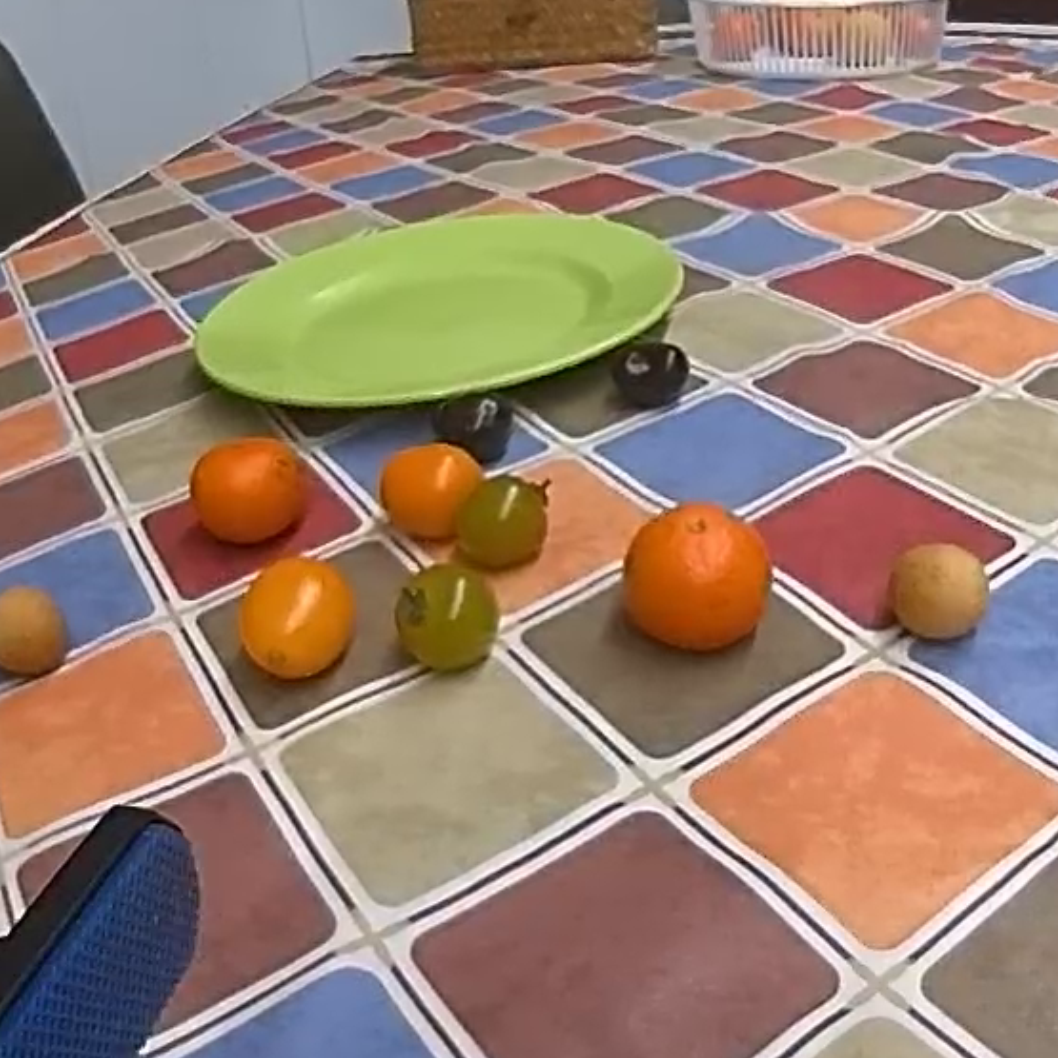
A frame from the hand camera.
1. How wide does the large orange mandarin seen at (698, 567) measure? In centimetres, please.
3.7 cm
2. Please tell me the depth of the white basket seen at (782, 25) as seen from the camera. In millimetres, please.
952 mm
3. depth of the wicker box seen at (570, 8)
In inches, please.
43.3 in
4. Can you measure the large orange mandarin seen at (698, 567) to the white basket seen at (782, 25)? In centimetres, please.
77.2 cm
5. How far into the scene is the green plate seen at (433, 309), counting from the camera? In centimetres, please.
53.1 cm
